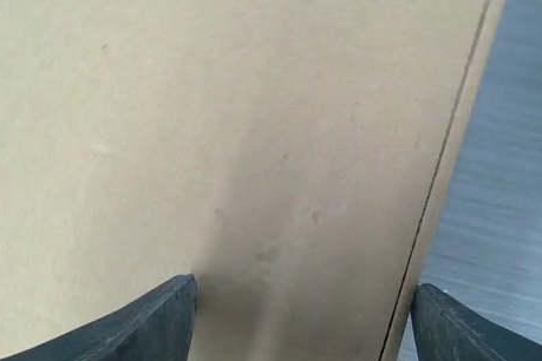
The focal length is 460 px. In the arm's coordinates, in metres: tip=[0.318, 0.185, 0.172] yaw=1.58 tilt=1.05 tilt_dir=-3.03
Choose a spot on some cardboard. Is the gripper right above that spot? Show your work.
Cardboard: at (243, 120)
Where the gripper would land: (303, 291)
Gap right in the image ~ -0.022 m
Gap up in the image ~ 0.060 m
Image right, in the arm's axes = (cos(yaw), sin(yaw)) = (cos(1.58), sin(1.58)) = (-0.009, 1.000)
Image up, in the arm's axes = (-sin(yaw), cos(yaw)) = (-1.000, -0.009)
Move = gap right * image right + gap up * image up = -0.022 * (-0.009, 1.000) + 0.060 * (-1.000, -0.009) = (-0.060, -0.023) m
Goal = tip + move = (0.318, 0.185) + (-0.060, -0.023) = (0.258, 0.162) m
Distance to move = sqrt((-0.060)**2 + (-0.023)**2) = 0.064 m
Lined up (within 0.02 m)? 0.064 >= 0.02, so no
